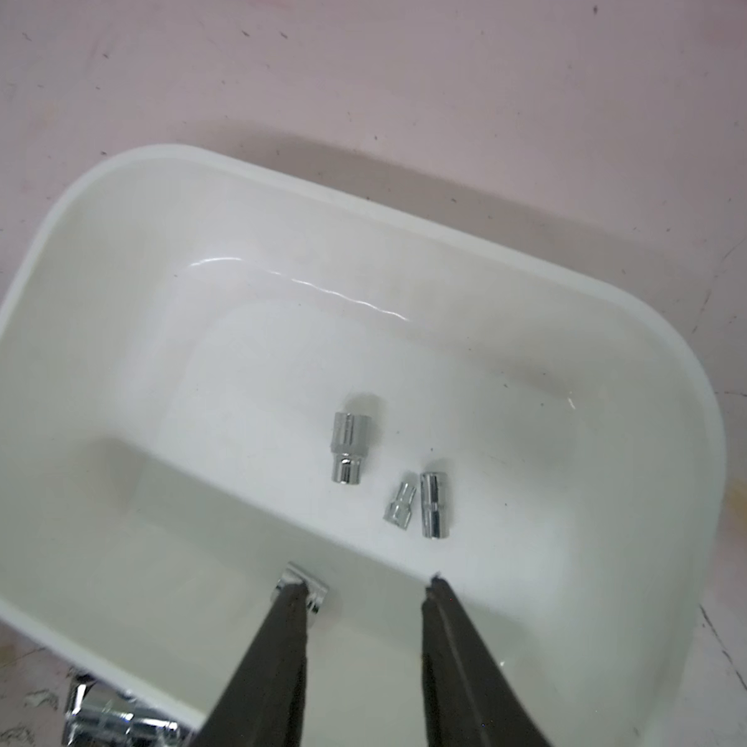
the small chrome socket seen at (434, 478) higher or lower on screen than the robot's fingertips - Higher.
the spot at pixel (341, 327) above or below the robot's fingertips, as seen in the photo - Above.
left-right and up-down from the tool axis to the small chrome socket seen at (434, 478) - Right: 1.3 inches, down: 1.6 inches.
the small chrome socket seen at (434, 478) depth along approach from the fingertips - 3.5 inches.
